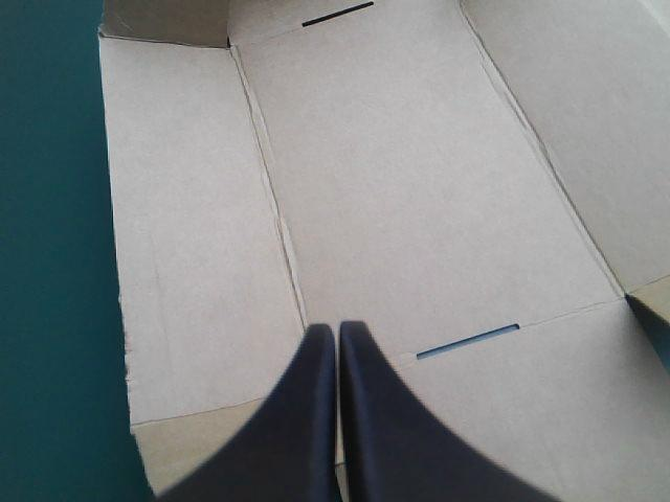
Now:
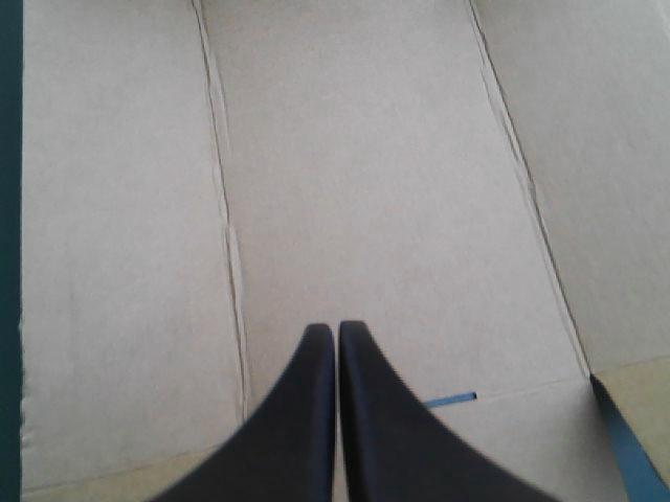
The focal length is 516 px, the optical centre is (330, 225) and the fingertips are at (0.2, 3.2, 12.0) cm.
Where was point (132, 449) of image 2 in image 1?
[217, 392]
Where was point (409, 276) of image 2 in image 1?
[442, 235]
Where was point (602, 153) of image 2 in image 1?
[600, 107]
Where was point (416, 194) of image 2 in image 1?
[438, 168]
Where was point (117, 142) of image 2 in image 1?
[182, 160]
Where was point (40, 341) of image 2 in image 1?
[136, 309]
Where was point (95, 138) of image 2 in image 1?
[165, 159]
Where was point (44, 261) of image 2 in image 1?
[133, 251]
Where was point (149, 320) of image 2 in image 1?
[222, 292]
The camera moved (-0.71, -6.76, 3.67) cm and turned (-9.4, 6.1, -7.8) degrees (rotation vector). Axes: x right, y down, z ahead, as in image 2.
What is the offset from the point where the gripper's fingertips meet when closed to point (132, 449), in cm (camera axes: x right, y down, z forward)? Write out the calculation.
Match in image 1: (217, 392)
Lens distortion: small
Without the rotation = (217, 392) rotated by (9.4, -6.1, 7.8) degrees = (147, 286)
Disparity in y = 286 - 449 = -163 px
Pixels from centre = 286 - 225 = 61 px
Depth = (focal length × move down - pixels from centre × move ahead) / disparity = (516 × (-6.76) - 61 × 3.67) / (-163) = (-3488.16 - 223.87) / (-163) = -3712.03 / (-163) = 22.8 cm
Right of the camera ≈ -8.6 cm
Down from the camera ≈ 9.8 cm
From the fingertips = (right, down, depth) - fingertips = (-8.6, 9.8, 22.8) - (0.2, 3.2, 12.0) = (-8.8, 6.6, 10.8) cm
Between the fingers? no
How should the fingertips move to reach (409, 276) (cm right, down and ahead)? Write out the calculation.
Match in image 1: (442, 235)
Lens distortion: small
Without the rotation = (442, 235) rotated by (9.4, -6.1, 7.8) degrees = (390, 162)
Disparity in y = 162 - 276 = -114 px
Pixels from centre = 162 - 225 = -63 px
Depth = (focal length × move down - pixels from centre × move ahead) / disparity = (516 × (-6.76) - (-63) × 3.67) / (-114) = (-3488.16 - (-231.21)) / (-114) = -3256.95 / (-114) = 28.6 cm
Right of the camera = (x - centre x) × depth / focal length = (409 - 330) × 28.6 / 516 = 4.4 cm
Down from the camera = (y - centre y) × depth / focal length = (276 - 225) × 28.6 / 516 = 2.8 cm
From the fingertips = (right, down, depth) - fingertips = (4.4, 2.8, 28.6) - (0.2, 3.2, 12.0) = (4.2, -0.4, 16.6) cm
Between the fingers? no
